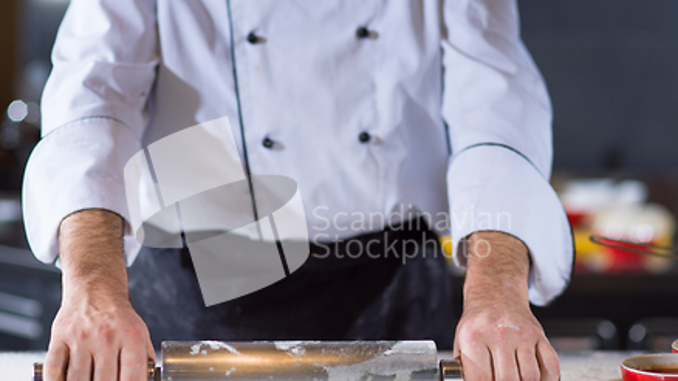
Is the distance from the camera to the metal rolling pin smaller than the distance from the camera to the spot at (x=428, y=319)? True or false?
True
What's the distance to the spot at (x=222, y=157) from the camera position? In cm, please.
134.3
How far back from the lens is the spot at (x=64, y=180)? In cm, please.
117.7
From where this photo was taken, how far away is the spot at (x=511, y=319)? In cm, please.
109.8
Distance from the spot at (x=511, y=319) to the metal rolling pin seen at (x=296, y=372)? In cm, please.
21.0
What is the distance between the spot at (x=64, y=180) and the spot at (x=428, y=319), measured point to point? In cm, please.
48.4
